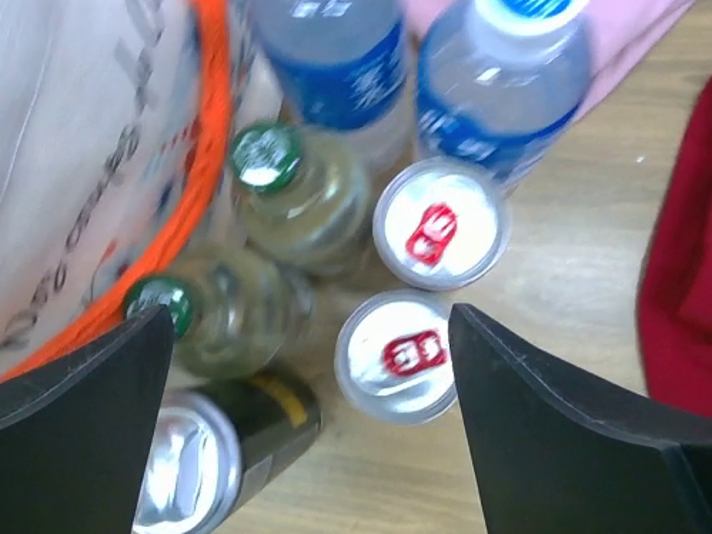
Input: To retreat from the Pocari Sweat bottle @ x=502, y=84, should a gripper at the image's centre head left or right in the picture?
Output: left
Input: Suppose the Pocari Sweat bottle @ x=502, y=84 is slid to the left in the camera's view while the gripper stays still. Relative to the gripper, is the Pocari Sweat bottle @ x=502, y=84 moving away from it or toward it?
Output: toward it
